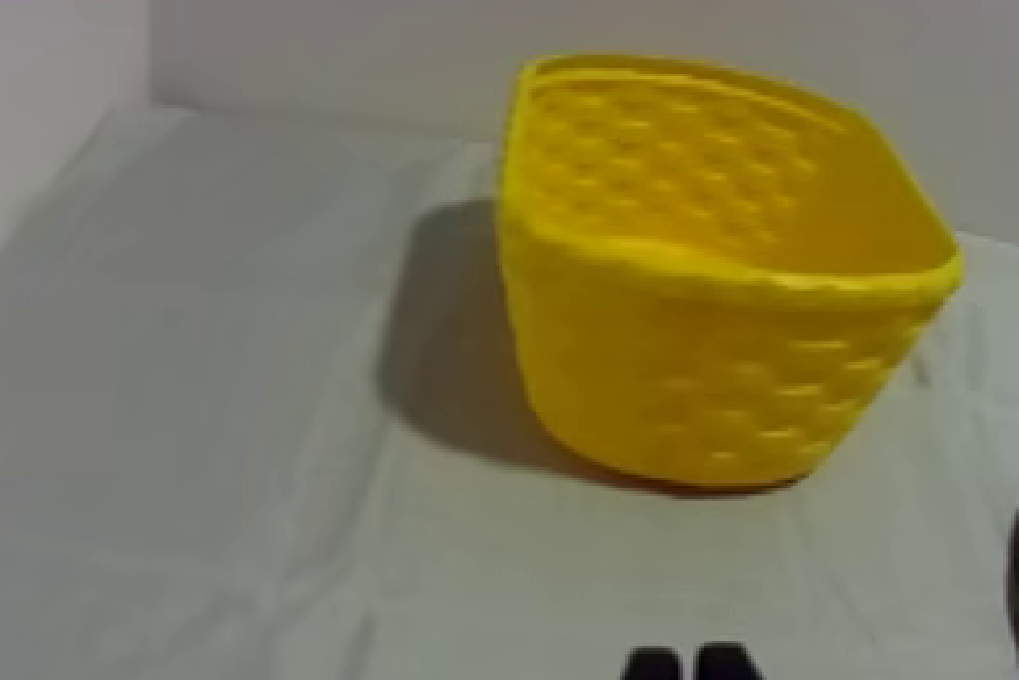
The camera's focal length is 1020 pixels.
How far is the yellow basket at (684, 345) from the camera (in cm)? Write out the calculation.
Actual size ≈ 17.2 cm
Edge pixels: (501, 245), (937, 312)
Apparent size = √((937 - 501)² + (312 - 245)²) = 441 px
Depth = focal length · actual size / apparent size = 1020 · 17.2 / 441 = 39.8 cm
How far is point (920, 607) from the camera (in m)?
0.408
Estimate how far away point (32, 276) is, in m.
0.467
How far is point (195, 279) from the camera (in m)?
0.489
